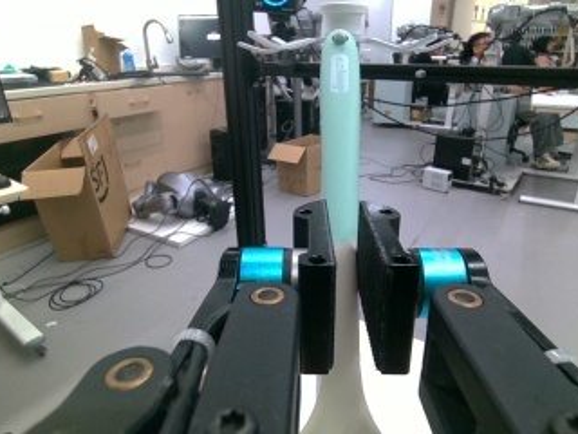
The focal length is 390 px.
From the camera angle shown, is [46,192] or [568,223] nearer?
[46,192]

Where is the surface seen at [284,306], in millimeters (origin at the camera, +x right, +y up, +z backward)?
(-1, -15, -67)

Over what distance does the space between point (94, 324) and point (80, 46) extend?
2.091 meters

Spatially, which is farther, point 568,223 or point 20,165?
point 568,223

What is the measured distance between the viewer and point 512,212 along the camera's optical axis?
2544 mm

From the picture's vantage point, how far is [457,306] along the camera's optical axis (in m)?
0.068

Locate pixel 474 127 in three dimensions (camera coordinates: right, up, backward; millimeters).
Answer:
(1454, 703, -3008)

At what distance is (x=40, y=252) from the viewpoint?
2.222 metres

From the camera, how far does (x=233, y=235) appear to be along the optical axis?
2342 millimetres

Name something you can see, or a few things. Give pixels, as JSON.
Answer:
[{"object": "thin mint strip", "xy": [338, 136]}]

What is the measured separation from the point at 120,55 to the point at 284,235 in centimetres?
181.2

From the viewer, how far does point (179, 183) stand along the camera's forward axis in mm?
2463

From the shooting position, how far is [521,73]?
0.801 m

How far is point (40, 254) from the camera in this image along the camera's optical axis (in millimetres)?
2194

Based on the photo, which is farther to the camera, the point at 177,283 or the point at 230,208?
the point at 230,208

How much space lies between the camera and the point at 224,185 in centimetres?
293.2

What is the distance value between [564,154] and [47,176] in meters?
3.982

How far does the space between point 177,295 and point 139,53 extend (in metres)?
2.191
